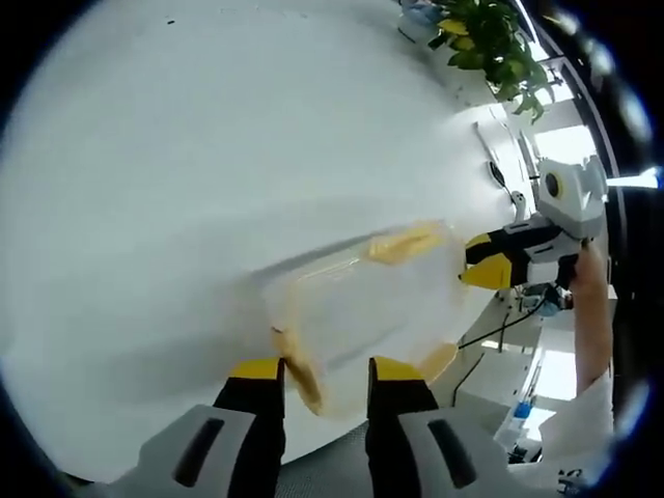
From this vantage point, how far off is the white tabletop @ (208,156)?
144 mm
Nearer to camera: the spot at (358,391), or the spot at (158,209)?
the spot at (158,209)
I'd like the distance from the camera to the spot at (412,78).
292 mm
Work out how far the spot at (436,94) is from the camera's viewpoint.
329 mm
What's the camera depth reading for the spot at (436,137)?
300 mm
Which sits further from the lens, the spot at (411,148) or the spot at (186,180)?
the spot at (411,148)
